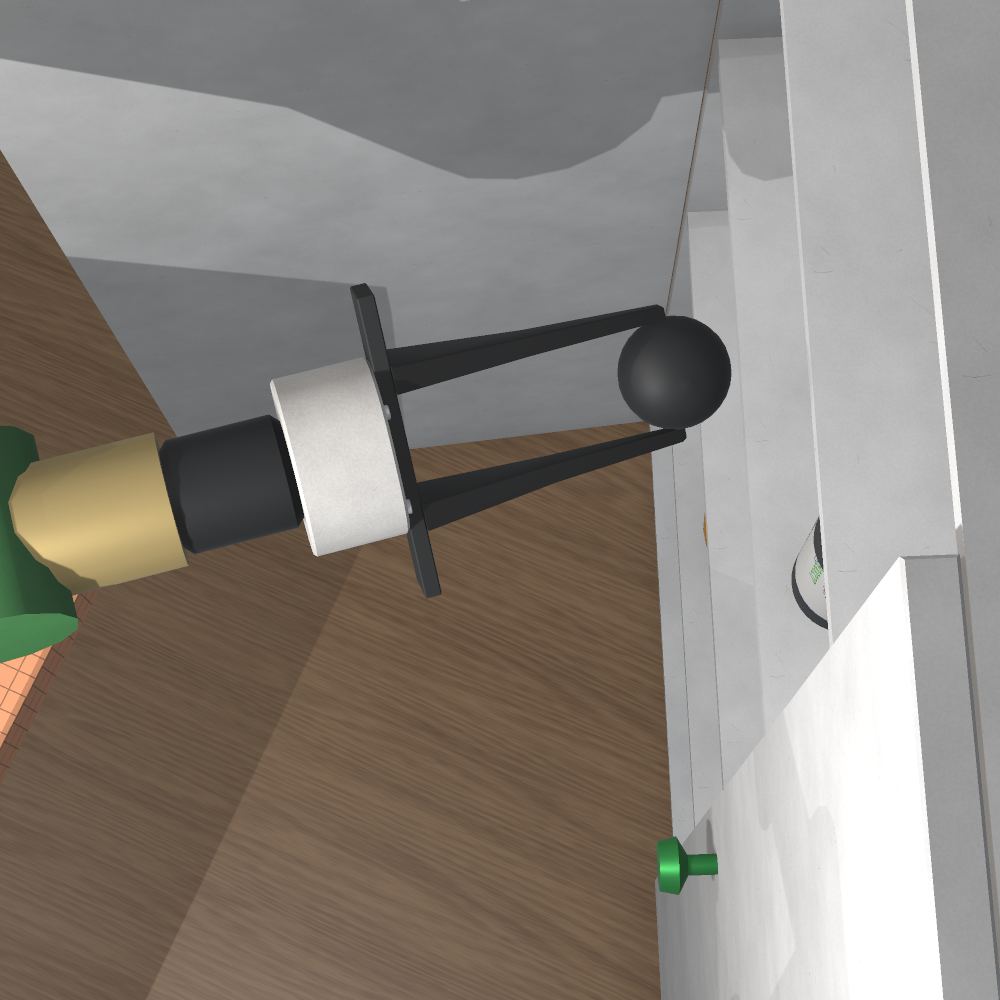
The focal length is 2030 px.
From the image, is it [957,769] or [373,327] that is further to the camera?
[373,327]

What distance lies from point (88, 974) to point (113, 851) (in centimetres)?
9.0

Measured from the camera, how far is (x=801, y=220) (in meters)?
0.714

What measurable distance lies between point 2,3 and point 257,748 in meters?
0.772

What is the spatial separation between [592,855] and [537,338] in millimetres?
869

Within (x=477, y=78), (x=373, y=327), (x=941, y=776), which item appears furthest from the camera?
(x=477, y=78)

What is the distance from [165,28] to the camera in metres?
0.898

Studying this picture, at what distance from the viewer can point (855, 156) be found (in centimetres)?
72.0

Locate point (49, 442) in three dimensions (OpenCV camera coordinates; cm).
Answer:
(-35.2, -4.5, 158.7)

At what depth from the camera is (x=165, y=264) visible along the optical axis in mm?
1159

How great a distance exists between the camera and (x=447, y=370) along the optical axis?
68.3 centimetres

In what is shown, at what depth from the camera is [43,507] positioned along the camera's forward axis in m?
0.662

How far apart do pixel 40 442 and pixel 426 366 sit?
0.966 metres

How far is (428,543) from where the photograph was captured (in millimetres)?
701

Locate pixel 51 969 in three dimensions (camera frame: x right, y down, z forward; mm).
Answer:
(-328, 344, 1485)

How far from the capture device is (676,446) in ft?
4.426

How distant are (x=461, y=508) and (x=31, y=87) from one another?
0.367 meters

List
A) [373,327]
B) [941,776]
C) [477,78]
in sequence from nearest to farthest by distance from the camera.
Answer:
[941,776] → [373,327] → [477,78]

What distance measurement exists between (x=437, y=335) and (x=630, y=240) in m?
0.176

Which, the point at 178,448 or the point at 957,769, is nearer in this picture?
the point at 957,769

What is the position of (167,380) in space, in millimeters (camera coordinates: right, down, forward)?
(-222, -80, 1353)

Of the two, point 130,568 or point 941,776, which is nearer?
point 941,776

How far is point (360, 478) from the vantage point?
0.673 metres
